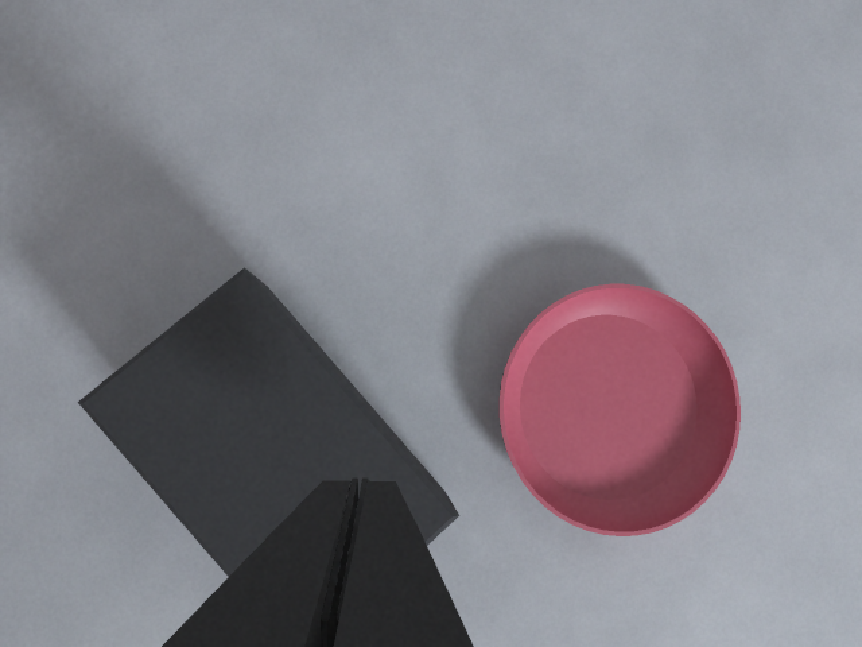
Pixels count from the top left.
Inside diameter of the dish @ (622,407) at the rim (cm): 7
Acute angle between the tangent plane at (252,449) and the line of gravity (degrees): 90
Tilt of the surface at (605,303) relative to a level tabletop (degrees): 43
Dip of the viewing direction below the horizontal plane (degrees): 82
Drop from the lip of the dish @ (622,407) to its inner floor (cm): 1
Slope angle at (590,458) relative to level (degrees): 0
